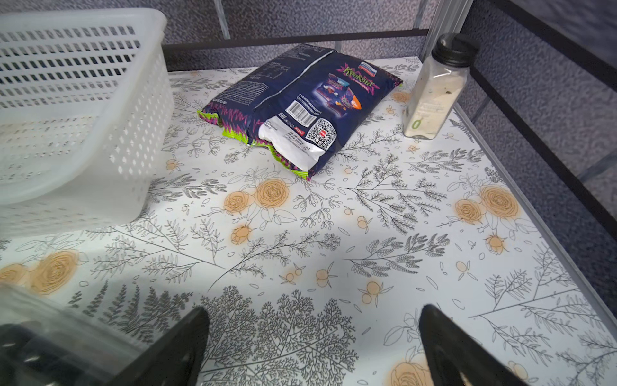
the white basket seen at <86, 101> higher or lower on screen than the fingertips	higher
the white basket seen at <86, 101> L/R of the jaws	left
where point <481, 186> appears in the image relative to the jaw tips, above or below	above
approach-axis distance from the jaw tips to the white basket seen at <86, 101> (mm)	282
